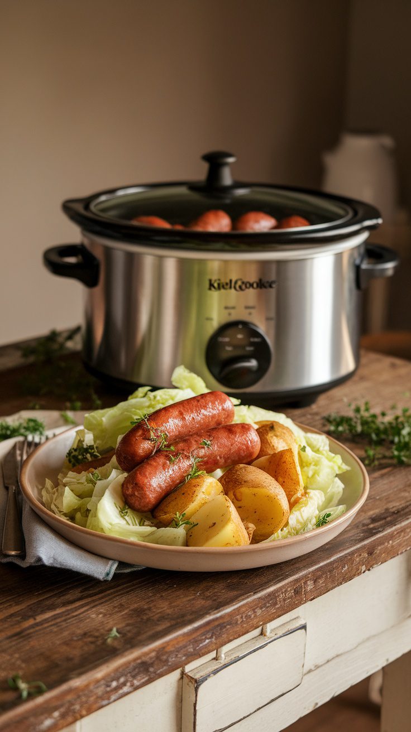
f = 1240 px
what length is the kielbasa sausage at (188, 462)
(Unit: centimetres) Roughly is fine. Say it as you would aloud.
Twelve centimetres

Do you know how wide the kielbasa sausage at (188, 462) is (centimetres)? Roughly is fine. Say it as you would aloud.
Three centimetres

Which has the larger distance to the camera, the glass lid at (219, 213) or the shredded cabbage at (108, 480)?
The glass lid

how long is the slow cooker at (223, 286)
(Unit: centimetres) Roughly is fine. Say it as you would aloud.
Thirty-seven centimetres

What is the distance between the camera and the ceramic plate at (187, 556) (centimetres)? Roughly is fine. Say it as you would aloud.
Ninety-seven centimetres

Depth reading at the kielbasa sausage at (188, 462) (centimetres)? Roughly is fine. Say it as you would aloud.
One hundred one centimetres

